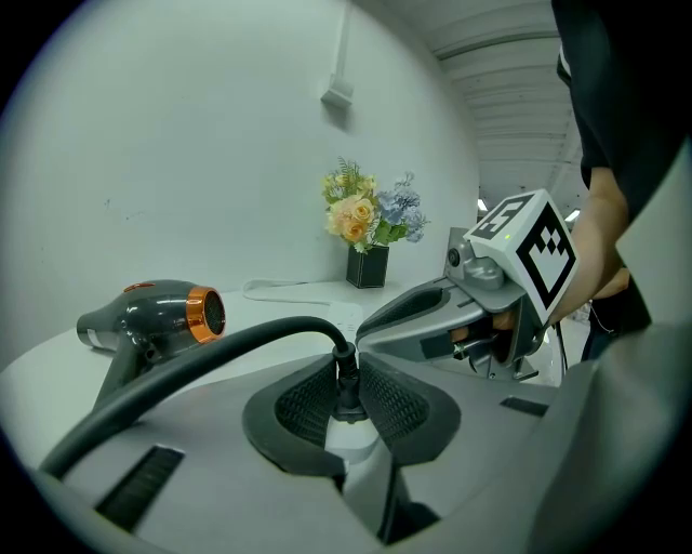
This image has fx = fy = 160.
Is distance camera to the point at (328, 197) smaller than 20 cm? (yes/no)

no

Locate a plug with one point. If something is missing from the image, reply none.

(346, 395)

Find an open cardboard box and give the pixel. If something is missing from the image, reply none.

none

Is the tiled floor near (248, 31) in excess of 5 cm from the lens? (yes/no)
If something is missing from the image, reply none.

none

